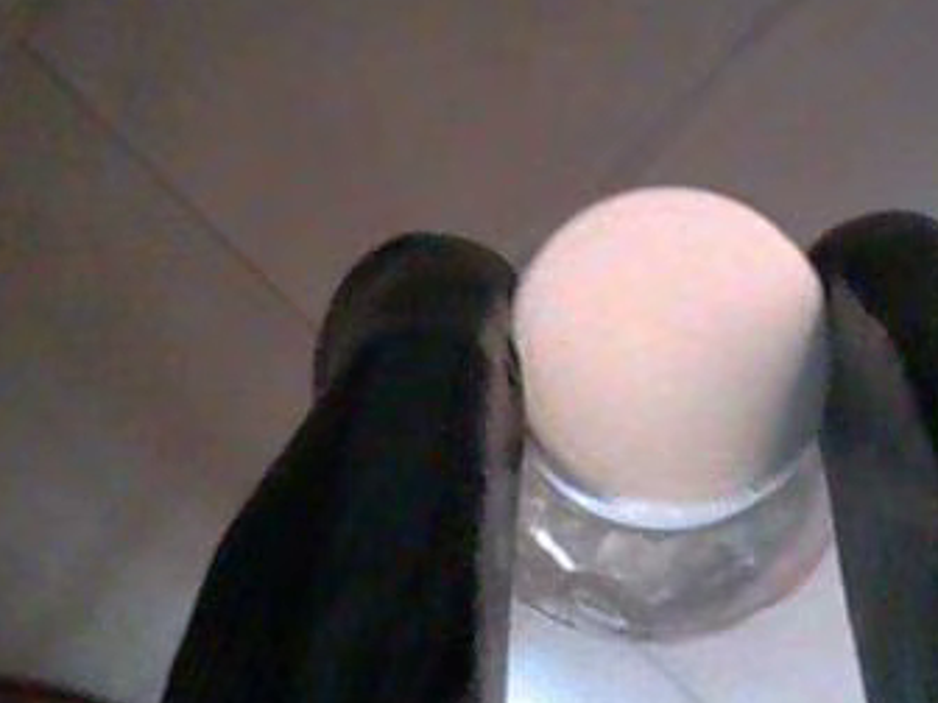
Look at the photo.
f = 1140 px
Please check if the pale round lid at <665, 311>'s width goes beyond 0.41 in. yes
